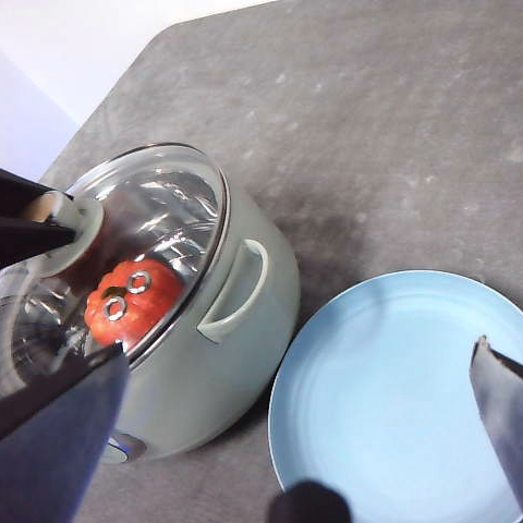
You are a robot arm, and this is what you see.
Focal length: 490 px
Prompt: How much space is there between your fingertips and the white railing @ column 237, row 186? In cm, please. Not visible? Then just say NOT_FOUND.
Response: NOT_FOUND

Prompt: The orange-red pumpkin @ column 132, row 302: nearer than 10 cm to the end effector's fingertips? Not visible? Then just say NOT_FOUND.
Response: No

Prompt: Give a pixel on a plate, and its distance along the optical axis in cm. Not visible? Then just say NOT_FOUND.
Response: column 413, row 404, 35.0 cm

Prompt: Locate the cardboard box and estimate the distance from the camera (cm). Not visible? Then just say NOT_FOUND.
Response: NOT_FOUND

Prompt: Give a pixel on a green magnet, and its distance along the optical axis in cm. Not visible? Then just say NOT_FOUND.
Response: NOT_FOUND

